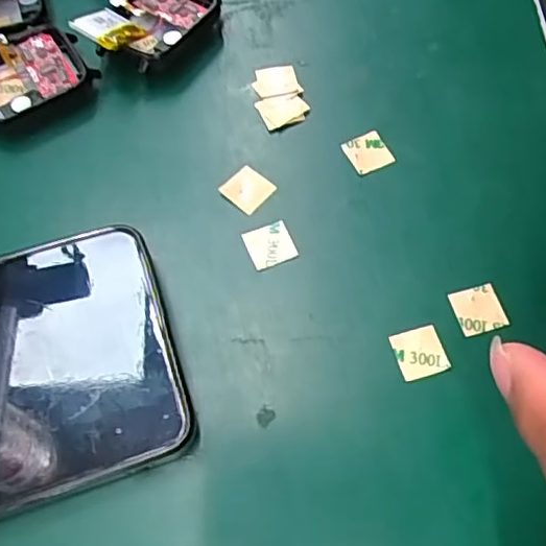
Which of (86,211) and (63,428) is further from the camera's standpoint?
(86,211)

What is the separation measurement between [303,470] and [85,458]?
6.3 cm

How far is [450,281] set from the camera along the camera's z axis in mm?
210

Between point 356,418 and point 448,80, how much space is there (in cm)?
13.9

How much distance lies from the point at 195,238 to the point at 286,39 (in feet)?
0.316

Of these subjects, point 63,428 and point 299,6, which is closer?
point 63,428

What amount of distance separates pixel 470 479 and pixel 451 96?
144 millimetres

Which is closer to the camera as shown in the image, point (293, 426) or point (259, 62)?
point (293, 426)

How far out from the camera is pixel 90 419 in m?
0.183

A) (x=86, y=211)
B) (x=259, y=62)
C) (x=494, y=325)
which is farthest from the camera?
(x=259, y=62)

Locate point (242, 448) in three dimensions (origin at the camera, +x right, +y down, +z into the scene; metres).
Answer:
(-0.009, 0.053, 0.190)

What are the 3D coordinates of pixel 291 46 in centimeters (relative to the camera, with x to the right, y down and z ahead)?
(0.8, -9.1, 25.5)

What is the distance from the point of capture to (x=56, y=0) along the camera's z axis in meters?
0.272

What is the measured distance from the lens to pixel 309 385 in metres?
0.197

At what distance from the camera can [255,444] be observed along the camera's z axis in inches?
7.51

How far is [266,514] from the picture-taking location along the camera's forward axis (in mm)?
183

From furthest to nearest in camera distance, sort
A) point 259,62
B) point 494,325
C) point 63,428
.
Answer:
point 259,62, point 494,325, point 63,428

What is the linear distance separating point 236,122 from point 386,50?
70 millimetres

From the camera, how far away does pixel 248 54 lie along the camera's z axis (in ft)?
0.834

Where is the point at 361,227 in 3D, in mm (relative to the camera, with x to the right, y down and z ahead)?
(31, -16, 220)

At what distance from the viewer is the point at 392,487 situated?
185 millimetres

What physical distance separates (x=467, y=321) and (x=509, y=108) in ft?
0.301

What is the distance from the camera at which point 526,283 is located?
0.681ft
